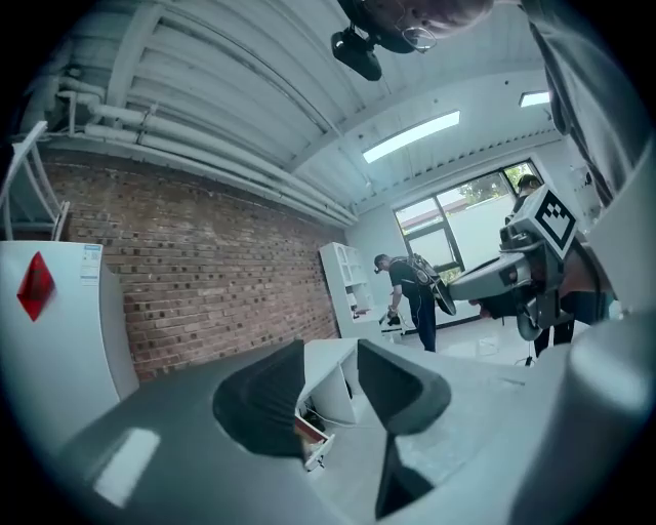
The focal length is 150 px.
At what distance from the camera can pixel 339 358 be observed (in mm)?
1035

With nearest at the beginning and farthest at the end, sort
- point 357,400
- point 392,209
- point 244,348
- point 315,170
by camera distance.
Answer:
1. point 244,348
2. point 357,400
3. point 315,170
4. point 392,209

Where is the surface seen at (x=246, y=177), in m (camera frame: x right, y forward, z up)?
(-0.842, 1.328, 0.849)

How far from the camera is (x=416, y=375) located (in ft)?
0.160

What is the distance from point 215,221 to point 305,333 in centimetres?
143.7

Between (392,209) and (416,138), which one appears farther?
(392,209)

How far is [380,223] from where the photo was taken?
304.0 cm

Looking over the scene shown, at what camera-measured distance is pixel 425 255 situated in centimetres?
282.7

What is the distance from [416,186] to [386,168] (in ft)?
2.568

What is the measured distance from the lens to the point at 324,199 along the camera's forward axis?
6.844 ft

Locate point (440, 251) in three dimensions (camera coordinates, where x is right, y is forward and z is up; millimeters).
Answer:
(2171, 2684, 211)

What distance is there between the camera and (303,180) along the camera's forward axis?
83.01 inches

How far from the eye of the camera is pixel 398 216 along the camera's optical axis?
3.105m

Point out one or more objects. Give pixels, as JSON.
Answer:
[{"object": "open drawer", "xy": [313, 430]}]

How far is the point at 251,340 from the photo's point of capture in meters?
1.107

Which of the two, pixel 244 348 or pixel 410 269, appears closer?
pixel 244 348

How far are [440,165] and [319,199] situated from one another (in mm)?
2457

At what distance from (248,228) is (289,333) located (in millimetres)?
1137
